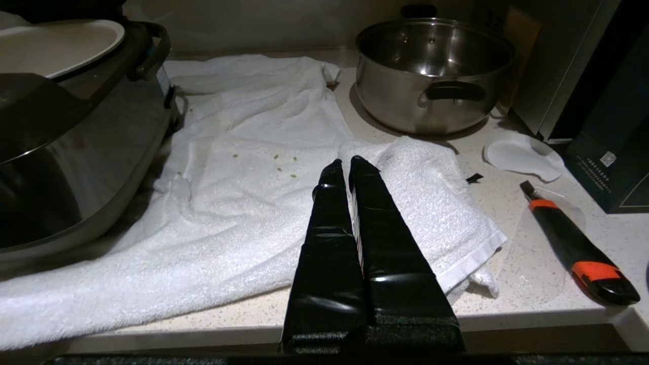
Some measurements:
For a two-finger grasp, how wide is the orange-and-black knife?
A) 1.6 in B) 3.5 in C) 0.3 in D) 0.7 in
A) 1.6 in
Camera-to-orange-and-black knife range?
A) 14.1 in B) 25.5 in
A) 14.1 in
